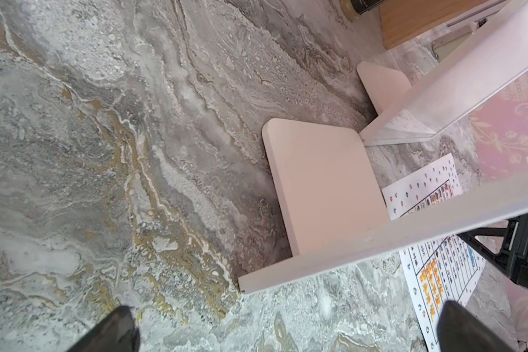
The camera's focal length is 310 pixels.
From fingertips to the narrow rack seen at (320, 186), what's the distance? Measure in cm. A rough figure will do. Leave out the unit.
19
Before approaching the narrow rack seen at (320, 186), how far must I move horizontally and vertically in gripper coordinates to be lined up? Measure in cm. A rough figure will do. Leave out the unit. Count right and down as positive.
[3, 7]
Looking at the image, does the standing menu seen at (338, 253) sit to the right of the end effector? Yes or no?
yes
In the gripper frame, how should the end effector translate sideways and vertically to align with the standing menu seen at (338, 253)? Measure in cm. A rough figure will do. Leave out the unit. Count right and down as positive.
[2, 3]
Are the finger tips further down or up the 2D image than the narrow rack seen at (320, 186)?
down
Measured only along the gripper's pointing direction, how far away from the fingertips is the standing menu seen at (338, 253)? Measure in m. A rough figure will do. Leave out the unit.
0.05
